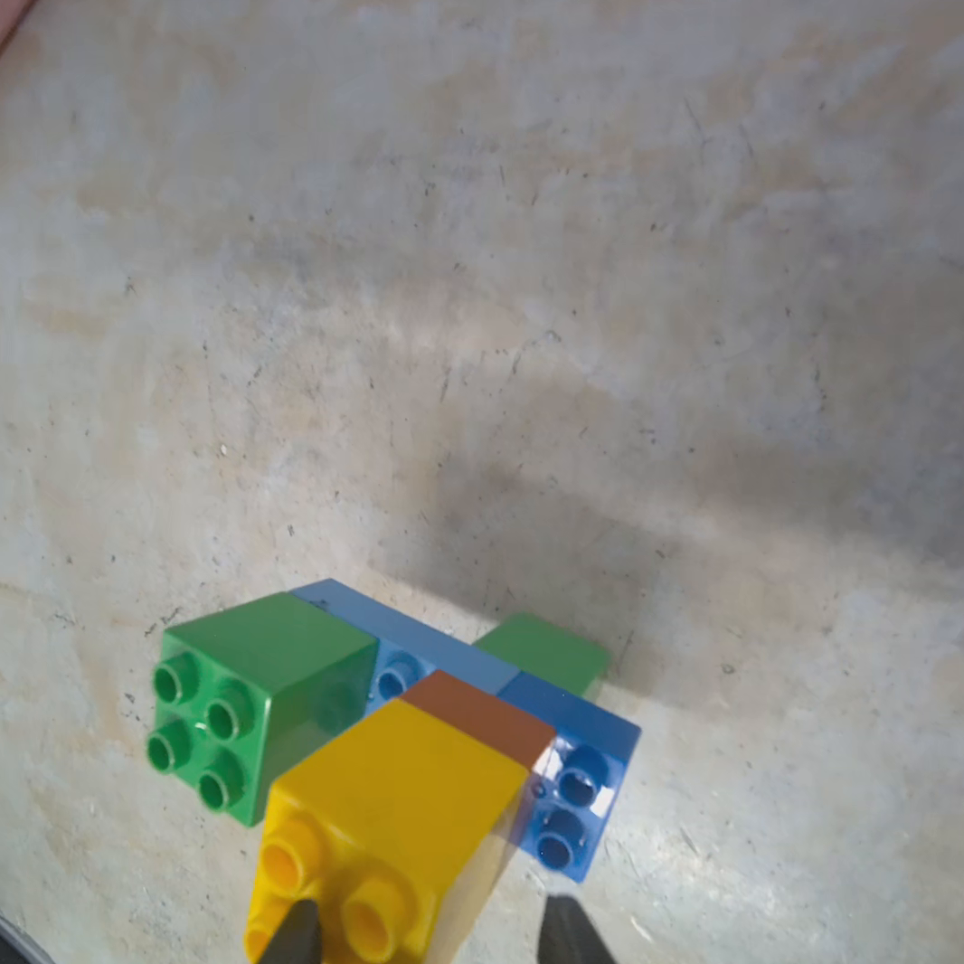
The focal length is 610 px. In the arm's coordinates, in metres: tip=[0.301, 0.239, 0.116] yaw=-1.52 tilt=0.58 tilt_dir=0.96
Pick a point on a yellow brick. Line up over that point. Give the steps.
Yellow brick: at (392, 786)
Going straight down, the gripper lands at: (446, 910)
Offset right in the image ≈ -0.008 m
Offset up in the image ≈ 0.018 m
Image right, in the arm's axes = (cos(yaw), sin(yaw)) = (cos(-1.52), sin(-1.52)) = (0.051, -0.999)
Image up, in the arm's axes = (-sin(yaw), cos(yaw)) = (0.999, 0.051)
Move = offset right × image right + offset up × image up = -0.008 × (0.051, -0.999) + 0.018 × (0.999, 0.051) = (0.018, 0.009) m
New position = tip + move = (0.301, 0.239) + (0.018, 0.009) = (0.319, 0.248) m
Length of the move = √(0.018² + 0.009²) = 0.02012 m
Lined up to begin with (within 0.02 m)? 0.02012 ≥ 0.02, so no
